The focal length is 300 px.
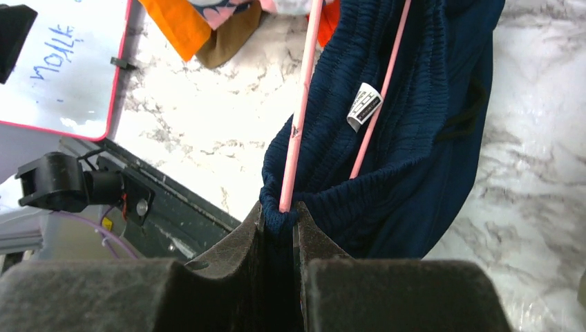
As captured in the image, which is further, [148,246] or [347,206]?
[148,246]

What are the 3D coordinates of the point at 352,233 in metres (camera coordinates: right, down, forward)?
(0.036, 0.040, 0.184)

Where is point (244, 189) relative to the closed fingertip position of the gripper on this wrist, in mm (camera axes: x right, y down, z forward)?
(-67, 12, 279)

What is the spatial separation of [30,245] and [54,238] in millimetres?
68

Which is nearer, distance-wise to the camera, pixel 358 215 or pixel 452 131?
pixel 358 215

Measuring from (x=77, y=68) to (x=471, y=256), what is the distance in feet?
2.270

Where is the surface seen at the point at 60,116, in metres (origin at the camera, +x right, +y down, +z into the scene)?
(-0.444, -0.097, 0.562)

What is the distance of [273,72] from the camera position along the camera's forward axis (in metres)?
0.417

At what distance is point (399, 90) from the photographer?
0.711 feet

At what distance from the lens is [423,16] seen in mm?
212

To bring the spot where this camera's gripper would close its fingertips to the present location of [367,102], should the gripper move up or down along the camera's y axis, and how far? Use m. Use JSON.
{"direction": "up", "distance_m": 0.061}

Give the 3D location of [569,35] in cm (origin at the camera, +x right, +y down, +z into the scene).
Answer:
(23.9, -11.5, 25.9)

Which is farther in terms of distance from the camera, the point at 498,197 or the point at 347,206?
the point at 498,197

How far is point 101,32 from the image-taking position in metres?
0.553

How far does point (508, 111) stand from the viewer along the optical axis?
277mm

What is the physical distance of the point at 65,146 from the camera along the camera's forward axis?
2.328ft

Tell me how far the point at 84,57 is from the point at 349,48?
572mm

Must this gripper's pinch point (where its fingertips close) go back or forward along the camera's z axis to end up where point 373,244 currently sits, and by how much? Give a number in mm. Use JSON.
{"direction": "forward", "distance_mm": 59}

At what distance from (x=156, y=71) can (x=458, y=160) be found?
52.1cm

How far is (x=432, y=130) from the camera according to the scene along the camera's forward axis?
0.664ft

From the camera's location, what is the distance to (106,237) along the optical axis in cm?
59.1

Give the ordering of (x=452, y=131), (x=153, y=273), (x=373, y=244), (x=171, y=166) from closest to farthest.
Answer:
(x=153, y=273)
(x=373, y=244)
(x=452, y=131)
(x=171, y=166)

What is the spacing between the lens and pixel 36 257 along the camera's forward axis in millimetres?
744

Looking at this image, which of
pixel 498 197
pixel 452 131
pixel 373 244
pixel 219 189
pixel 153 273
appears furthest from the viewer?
pixel 219 189

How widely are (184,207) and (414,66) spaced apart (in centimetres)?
40.6

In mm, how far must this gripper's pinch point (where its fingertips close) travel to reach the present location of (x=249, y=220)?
39

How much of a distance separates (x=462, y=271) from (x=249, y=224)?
83 millimetres
